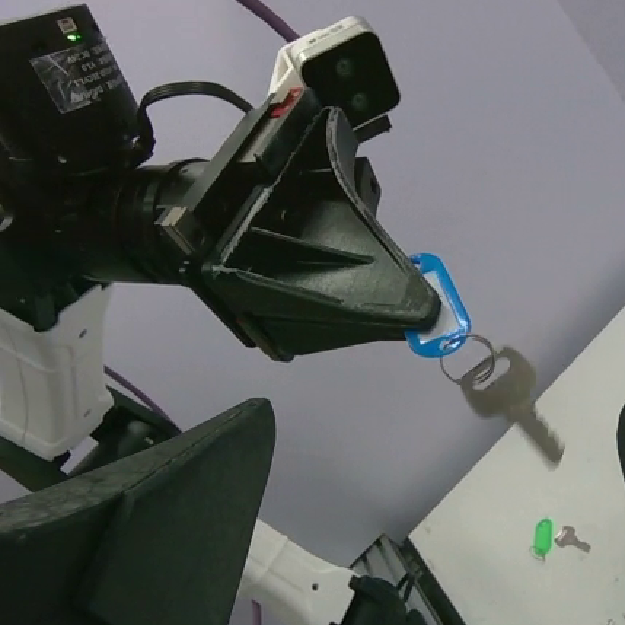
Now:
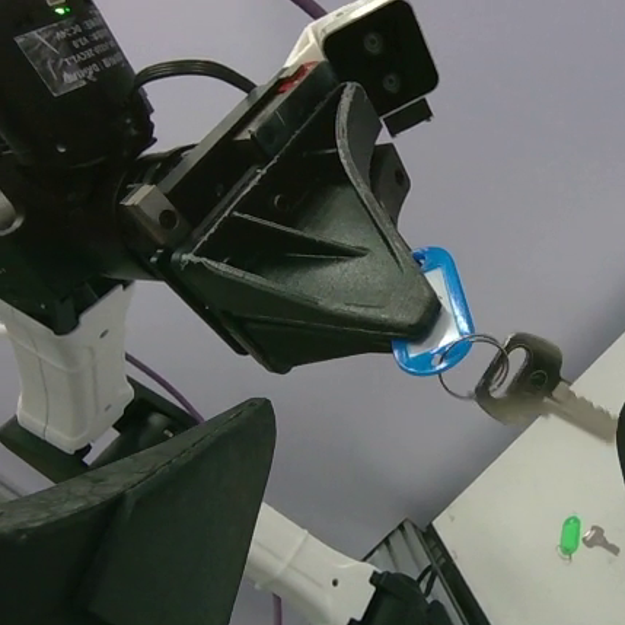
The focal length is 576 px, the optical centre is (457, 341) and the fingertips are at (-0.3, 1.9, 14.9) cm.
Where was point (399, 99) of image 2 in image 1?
[366, 115]
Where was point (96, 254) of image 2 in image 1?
[82, 256]
